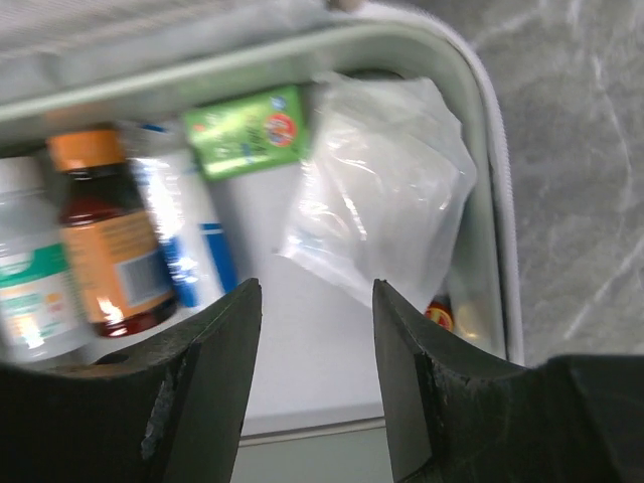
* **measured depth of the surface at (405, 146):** 6.6 inches
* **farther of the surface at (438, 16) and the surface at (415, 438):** the surface at (438, 16)
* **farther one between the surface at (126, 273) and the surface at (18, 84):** the surface at (126, 273)
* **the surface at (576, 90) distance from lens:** 8.0 inches
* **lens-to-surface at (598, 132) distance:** 8.2 inches
